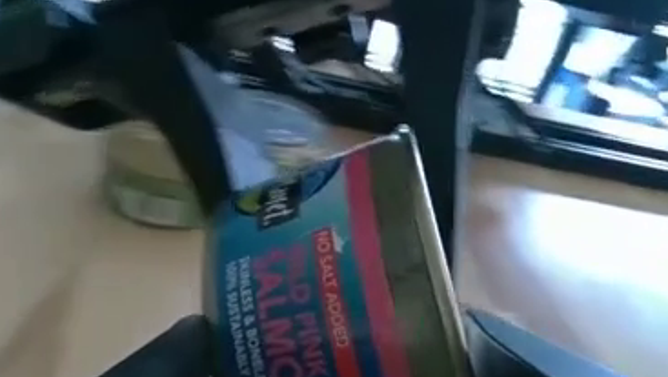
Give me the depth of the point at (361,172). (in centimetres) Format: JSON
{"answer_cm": 10.3}
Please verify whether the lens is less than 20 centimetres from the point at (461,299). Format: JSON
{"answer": false}
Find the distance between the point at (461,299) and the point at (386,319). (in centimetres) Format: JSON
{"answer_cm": 23.2}
